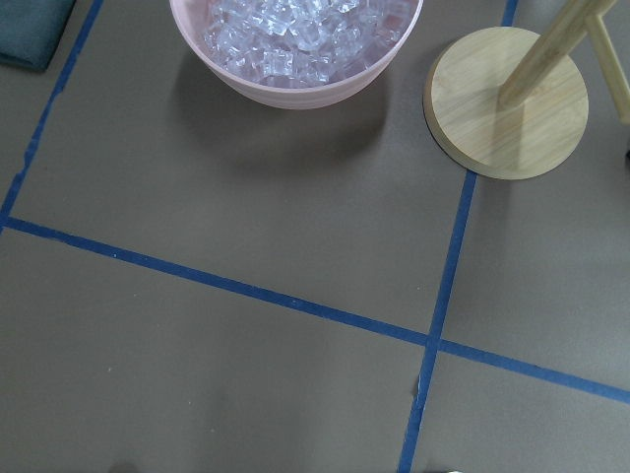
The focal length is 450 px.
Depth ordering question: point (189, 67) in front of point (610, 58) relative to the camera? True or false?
False
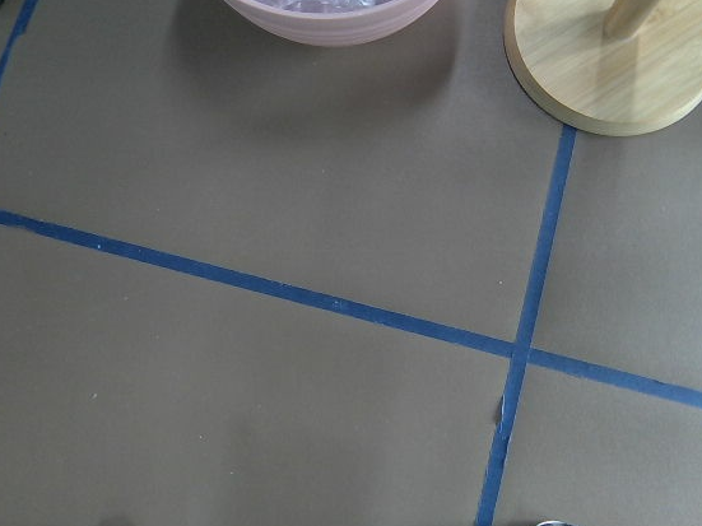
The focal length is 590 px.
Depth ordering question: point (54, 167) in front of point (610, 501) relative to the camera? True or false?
False
